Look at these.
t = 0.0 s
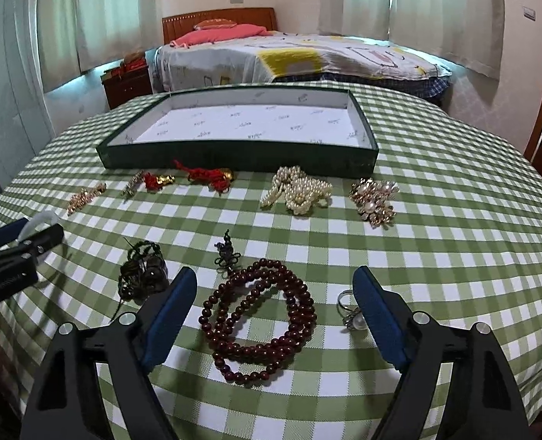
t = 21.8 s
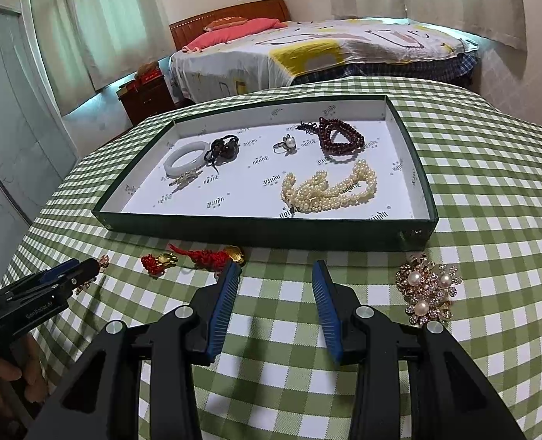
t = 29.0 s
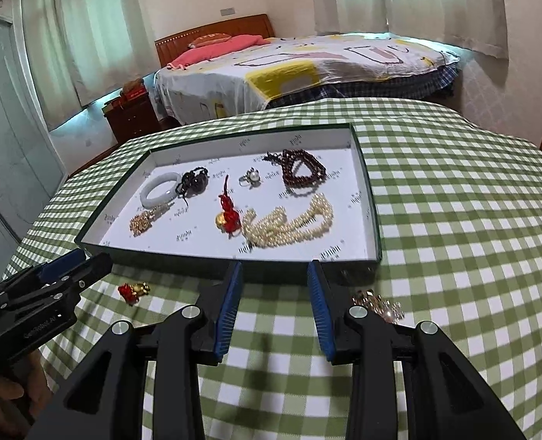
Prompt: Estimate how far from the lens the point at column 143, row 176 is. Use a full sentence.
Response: The camera sees the point at column 143, row 176 at a depth of 34.9 cm.

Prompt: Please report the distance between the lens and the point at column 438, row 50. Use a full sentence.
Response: Along the camera's viewing axis, the point at column 438, row 50 is 91.7 cm out.

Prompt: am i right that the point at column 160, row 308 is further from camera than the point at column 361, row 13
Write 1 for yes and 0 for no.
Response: 0

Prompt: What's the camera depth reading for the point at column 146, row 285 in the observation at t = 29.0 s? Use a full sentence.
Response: From the lens, the point at column 146, row 285 in the observation at t = 29.0 s is about 20.1 cm away.

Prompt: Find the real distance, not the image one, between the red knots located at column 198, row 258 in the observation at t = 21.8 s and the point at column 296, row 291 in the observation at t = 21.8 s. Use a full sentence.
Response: Measured in 3D, the distance from the red knots located at column 198, row 258 in the observation at t = 21.8 s to the point at column 296, row 291 in the observation at t = 21.8 s is 8.0 cm.

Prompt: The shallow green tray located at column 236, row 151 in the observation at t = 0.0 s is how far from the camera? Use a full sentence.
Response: From where the picture was taken, the shallow green tray located at column 236, row 151 in the observation at t = 0.0 s is about 21.5 cm away.

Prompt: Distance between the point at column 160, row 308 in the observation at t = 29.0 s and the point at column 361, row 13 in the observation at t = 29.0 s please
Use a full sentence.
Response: The estimated distance from the point at column 361, row 13 in the observation at t = 29.0 s to the point at column 160, row 308 in the observation at t = 29.0 s is 202.4 cm.

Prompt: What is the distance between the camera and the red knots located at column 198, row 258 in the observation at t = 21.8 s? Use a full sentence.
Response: The red knots located at column 198, row 258 in the observation at t = 21.8 s appears at a camera distance of 17.9 cm.

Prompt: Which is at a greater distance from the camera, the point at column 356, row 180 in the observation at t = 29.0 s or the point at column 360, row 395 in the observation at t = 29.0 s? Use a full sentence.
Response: Between the point at column 356, row 180 in the observation at t = 29.0 s and the point at column 360, row 395 in the observation at t = 29.0 s, the object deeper in the scene is the point at column 356, row 180 in the observation at t = 29.0 s.

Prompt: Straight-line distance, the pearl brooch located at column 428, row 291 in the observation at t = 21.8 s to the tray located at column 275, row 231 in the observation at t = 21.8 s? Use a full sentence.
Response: The direct distance between the pearl brooch located at column 428, row 291 in the observation at t = 21.8 s and the tray located at column 275, row 231 in the observation at t = 21.8 s works out to 10.7 cm.

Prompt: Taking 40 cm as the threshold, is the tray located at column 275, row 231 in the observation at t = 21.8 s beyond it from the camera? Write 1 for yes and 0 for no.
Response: 0

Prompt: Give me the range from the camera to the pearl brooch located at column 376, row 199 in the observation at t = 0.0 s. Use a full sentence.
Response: The camera sees the pearl brooch located at column 376, row 199 in the observation at t = 0.0 s at a depth of 18.1 cm.

